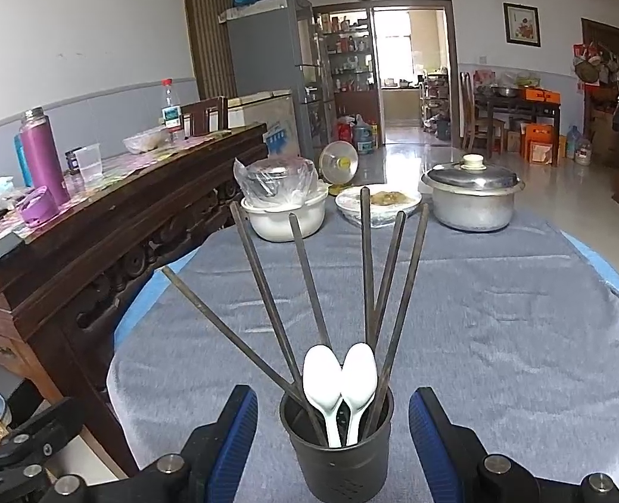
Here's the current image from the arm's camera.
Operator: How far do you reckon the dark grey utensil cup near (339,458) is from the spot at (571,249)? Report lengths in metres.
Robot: 0.64
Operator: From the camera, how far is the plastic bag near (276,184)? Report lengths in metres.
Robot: 0.71
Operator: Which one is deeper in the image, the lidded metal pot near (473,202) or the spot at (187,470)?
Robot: lidded metal pot near (473,202)
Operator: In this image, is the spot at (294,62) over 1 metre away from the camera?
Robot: yes
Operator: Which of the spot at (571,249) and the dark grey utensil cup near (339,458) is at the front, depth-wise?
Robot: dark grey utensil cup near (339,458)
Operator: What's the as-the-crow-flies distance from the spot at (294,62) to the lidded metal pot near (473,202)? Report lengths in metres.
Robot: 2.76
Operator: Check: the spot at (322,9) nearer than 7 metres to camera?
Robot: yes
